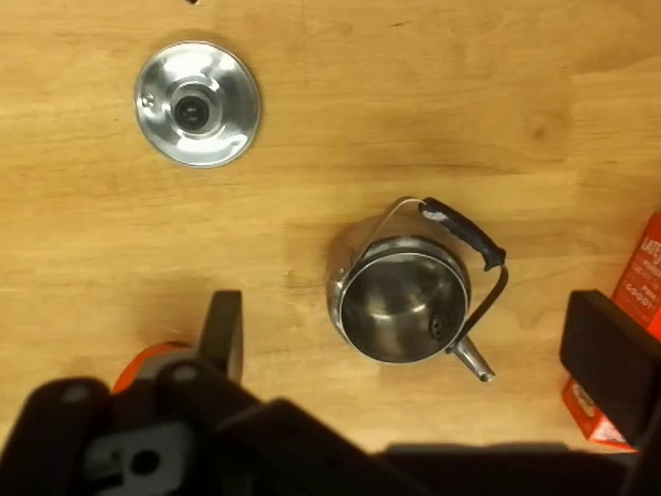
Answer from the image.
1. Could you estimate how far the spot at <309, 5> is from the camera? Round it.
0.44 m, roughly.
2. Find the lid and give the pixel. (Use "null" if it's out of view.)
<167, 128>
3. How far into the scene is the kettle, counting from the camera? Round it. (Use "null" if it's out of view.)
The camera is 0.49 m from the kettle.
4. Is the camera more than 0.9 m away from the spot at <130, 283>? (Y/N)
N
